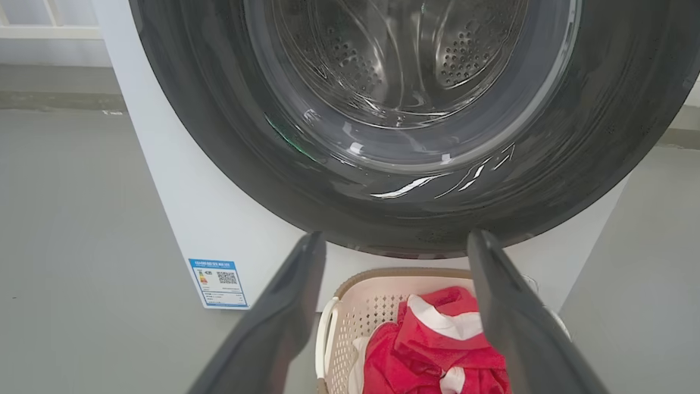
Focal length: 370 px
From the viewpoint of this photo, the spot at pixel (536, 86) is 37 cm away.
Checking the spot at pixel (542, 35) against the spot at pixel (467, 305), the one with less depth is the spot at pixel (542, 35).
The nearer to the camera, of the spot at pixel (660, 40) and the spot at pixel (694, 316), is the spot at pixel (660, 40).
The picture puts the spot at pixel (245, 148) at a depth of 42 cm.
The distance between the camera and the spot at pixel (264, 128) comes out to 42 cm.
